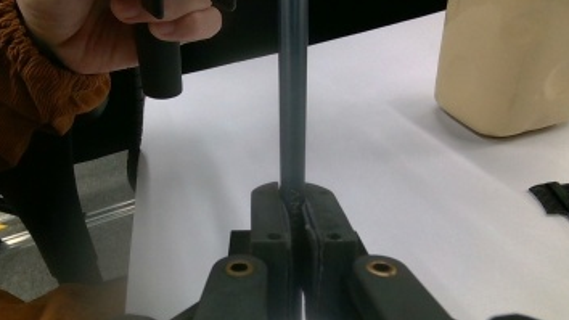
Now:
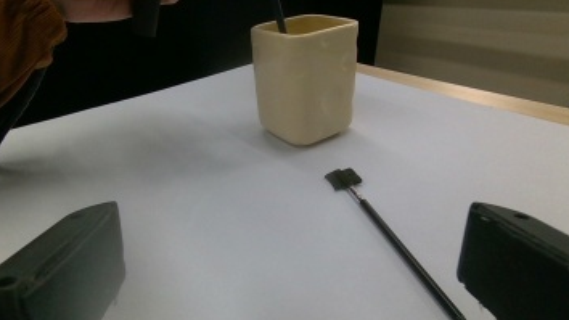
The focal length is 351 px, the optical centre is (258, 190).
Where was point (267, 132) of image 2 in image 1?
[442, 111]
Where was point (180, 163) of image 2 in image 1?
[330, 139]
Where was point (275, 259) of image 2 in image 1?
[449, 300]
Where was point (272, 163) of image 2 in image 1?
[448, 156]
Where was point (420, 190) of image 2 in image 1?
out of view
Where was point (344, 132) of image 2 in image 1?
[564, 124]
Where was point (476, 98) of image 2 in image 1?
out of view
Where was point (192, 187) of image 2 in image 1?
[342, 173]
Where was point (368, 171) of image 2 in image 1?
out of view
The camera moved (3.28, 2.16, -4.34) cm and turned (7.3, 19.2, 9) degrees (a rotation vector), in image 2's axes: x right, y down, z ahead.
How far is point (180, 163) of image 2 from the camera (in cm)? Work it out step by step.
Match in image 1: (330, 139)
Lens distortion: small
Without the rotation = (330, 139) rotated by (-7.3, -19.2, -9) degrees = (206, 183)
Parallax in x = 206 - 180 = 26 px
Pixels from centre = 206 - 258 = -52 px
Depth = (focal length * move right - pixels from centre * move ahead) / parallax = (351 * 3.28 - (-52) * (-4.34)) / 26 = (1151.28 - 225.68) / 26 = 925.6 / 26 = 35.6 cm
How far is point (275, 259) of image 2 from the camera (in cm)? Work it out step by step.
Match in image 1: (449, 300)
Lens distortion: small
Without the rotation = (449, 300) rotated by (-7.3, -19.2, -9) degrees = (337, 314)
Parallax in x = 337 - 275 = 62 px
Pixels from centre = 337 - 258 = 79 px
Depth = (focal length * move right - pixels from centre * move ahead) / parallax = (351 * 3.28 - 79 * (-4.34)) / 62 = (1151.28 - (-342.86)) / 62 = 1494.14 / 62 = 24.1 cm
